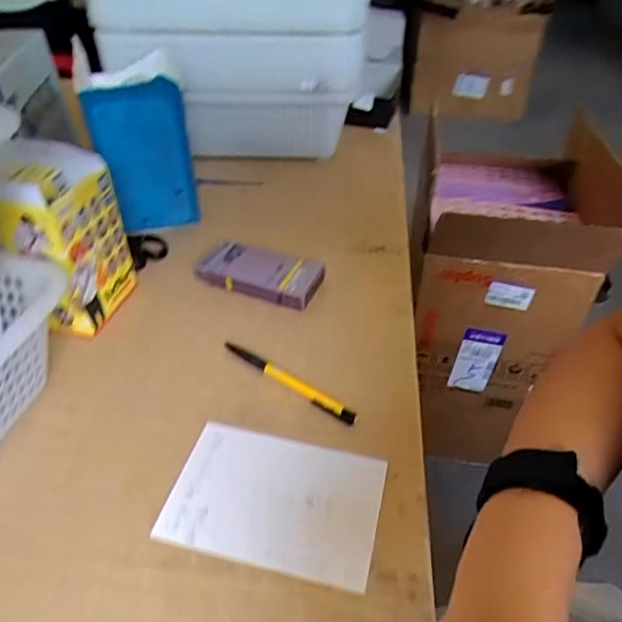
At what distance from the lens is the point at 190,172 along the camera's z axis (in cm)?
64.9

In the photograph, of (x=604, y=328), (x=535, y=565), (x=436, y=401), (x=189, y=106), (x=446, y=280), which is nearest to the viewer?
(x=535, y=565)

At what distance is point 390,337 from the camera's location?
54.1 cm

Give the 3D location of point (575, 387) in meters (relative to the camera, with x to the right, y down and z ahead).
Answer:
(0.158, 0.046, 0.325)

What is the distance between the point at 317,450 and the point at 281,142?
555 millimetres

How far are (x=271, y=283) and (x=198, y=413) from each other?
0.166 meters

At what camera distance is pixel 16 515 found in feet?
1.241

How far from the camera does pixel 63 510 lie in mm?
381

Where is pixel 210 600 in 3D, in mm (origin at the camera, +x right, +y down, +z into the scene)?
(-62, 179, 336)

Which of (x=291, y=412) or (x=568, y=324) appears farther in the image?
(x=568, y=324)

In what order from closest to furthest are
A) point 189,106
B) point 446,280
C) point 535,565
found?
1. point 535,565
2. point 189,106
3. point 446,280

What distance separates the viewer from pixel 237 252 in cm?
58.3

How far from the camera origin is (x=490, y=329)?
1.005 m

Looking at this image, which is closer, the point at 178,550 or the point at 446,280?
the point at 178,550

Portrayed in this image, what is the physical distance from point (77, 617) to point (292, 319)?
0.299 m

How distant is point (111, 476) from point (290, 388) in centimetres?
15.5

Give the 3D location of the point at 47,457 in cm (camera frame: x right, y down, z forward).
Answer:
(-20.3, 11.3, 41.7)

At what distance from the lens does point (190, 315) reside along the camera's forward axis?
1.778 ft

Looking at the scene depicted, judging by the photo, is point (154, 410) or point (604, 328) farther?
point (154, 410)

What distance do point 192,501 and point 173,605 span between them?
6.9 cm

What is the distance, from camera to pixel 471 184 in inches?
48.00

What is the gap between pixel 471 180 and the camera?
1204 mm

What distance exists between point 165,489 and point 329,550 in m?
0.126
